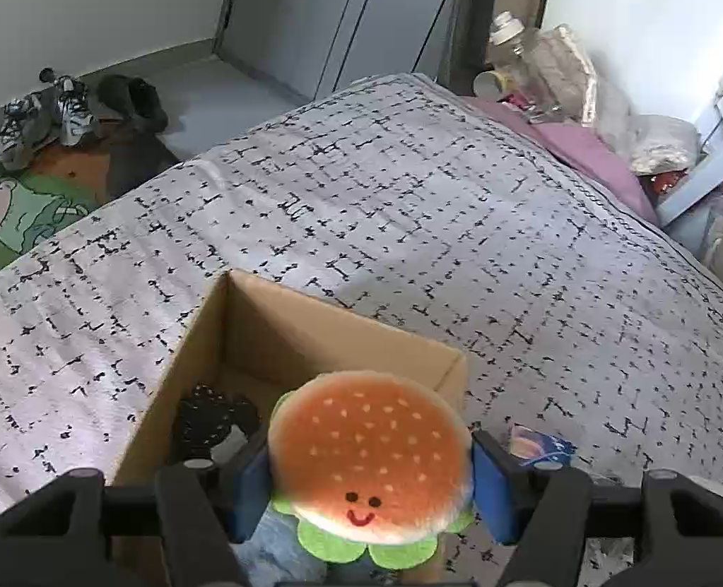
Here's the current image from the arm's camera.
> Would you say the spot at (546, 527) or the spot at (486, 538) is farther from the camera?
the spot at (486, 538)
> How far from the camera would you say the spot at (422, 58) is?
about 49.6 in
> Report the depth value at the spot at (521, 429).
about 14.1 in
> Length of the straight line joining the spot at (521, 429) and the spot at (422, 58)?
about 45.0 in
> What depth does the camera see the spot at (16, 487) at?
about 9.8 in
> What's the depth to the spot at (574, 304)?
about 20.2 in
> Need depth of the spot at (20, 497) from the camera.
about 9.7 in
